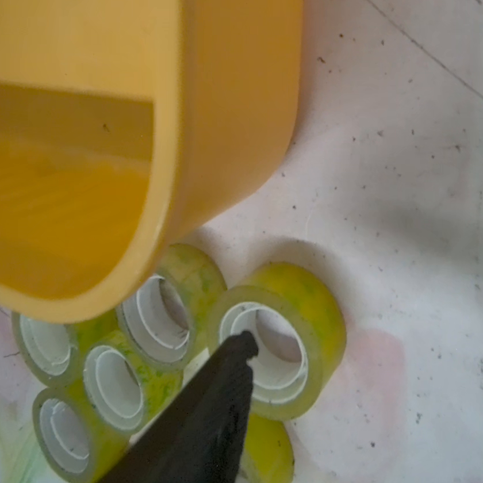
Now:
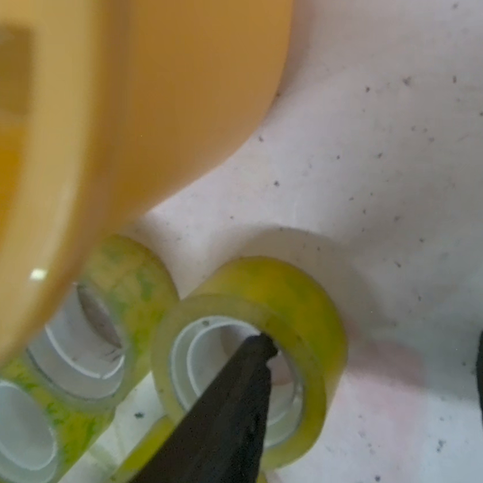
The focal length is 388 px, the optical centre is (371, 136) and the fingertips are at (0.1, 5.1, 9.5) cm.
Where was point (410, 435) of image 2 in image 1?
[396, 407]
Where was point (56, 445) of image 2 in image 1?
[143, 398]
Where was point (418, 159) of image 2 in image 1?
[390, 190]
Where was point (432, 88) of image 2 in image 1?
[397, 138]
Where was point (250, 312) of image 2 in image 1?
[272, 300]
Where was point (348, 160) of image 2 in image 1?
[342, 190]
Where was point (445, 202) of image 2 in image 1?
[411, 221]
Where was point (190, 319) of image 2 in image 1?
[232, 304]
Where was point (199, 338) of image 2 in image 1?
[239, 319]
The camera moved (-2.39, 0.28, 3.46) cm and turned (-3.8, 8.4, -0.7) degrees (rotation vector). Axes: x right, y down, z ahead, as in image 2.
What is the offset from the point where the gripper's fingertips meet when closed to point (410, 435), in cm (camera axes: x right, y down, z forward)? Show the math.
In image 1: (396, 407)
Lens distortion: small
With the camera's turn undone = (396, 407) rotated by (3.8, -8.4, 0.7) degrees = (336, 371)
Disparity in x = 336 - 410 = -74 px
Pixels from centre = 336 - 371 = -35 px
Depth = (focal length * move right - pixels from centre * move ahead) / disparity = (388 * (-2.39) - (-35) * 3.46) / (-74) = (-927.32 - (-121.1)) / (-74) = -806.22 / (-74) = 10.9 cm
Right of the camera ~ 1.1 cm
Down from the camera ~ 7.9 cm
From the fingertips = (right, down, depth) - fingertips = (1.1, 7.9, 10.9) - (0.1, 5.1, 9.5) = (1.0, 2.8, 1.4) cm
If I closed now, would that point be between the fingertips? no
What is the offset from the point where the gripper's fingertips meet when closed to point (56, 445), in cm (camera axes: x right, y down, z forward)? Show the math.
In image 1: (143, 398)
Lens distortion: small
With the camera's turn undone = (143, 398) rotated by (3.8, -8.4, 0.7) degrees = (68, 383)
Disparity in y = 383 - 445 = -62 px
Pixels from centre = 383 - 136 = 247 px
Depth = (focal length * move down - pixels from centre * move ahead) / disparity = (388 * 0.28 - 247 * 3.46) / (-62) = (108.64 - 854.62) / (-62) = -745.98 / (-62) = 12.0 cm
Right of the camera ~ -9.8 cm
Down from the camera ~ 9.0 cm
From the fingertips = (right, down, depth) - fingertips = (-9.8, 9.0, 12.0) - (0.1, 5.1, 9.5) = (-9.9, 3.9, 2.5) cm
If I closed now, would that point be between the fingertips? no
